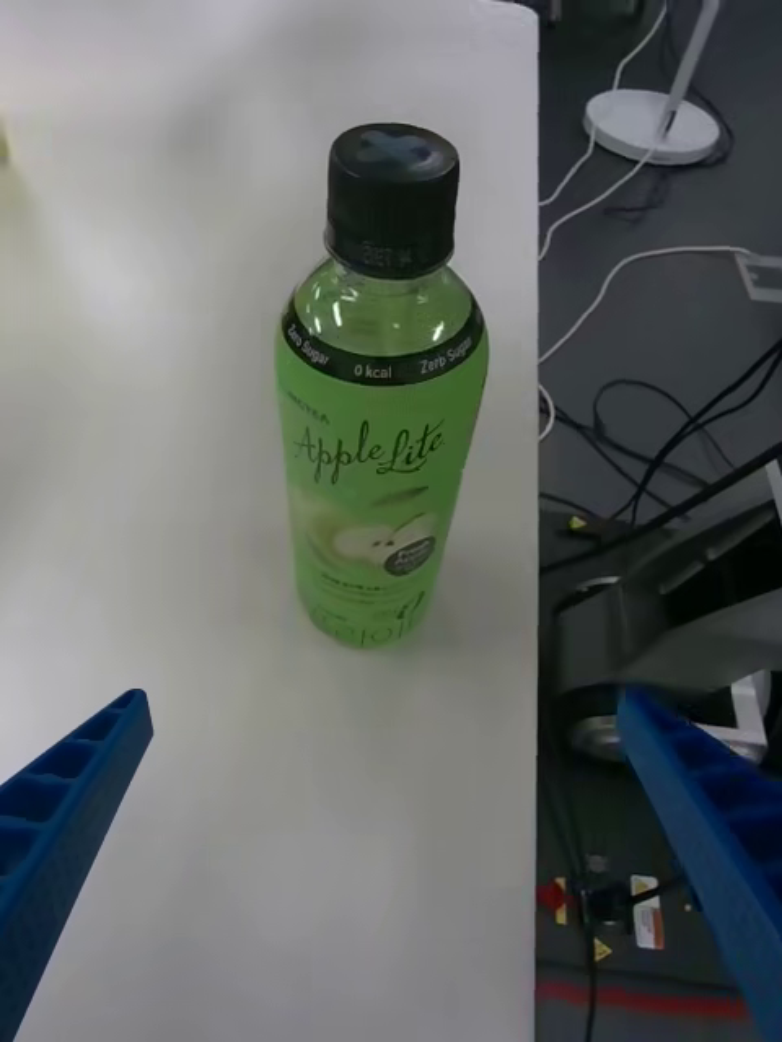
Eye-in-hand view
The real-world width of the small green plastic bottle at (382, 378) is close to 60 millimetres.
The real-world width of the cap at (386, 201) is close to 29 millimetres.
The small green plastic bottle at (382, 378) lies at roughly 165 millimetres from the camera.
